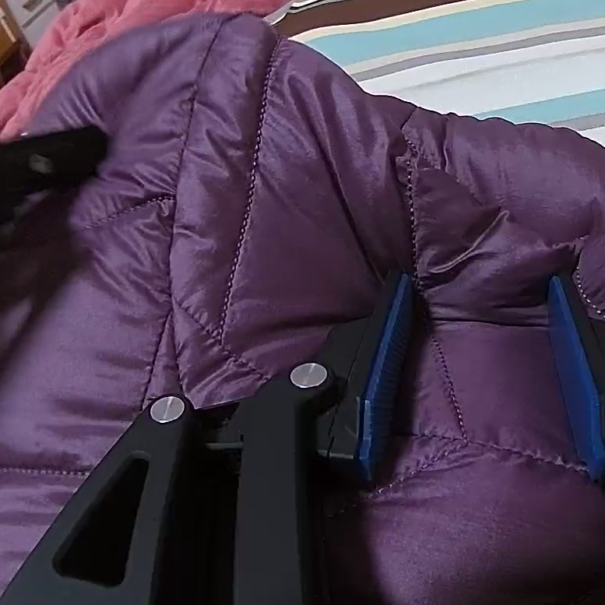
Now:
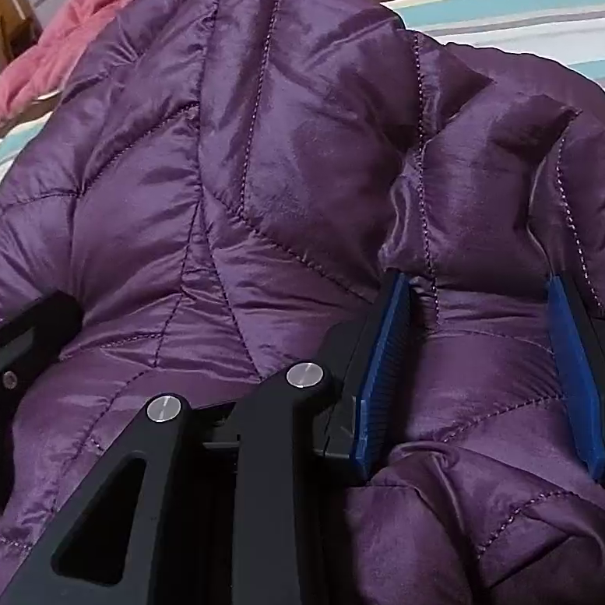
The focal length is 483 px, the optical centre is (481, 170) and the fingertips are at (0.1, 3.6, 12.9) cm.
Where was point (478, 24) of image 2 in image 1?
[482, 45]
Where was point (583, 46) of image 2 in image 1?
[600, 68]
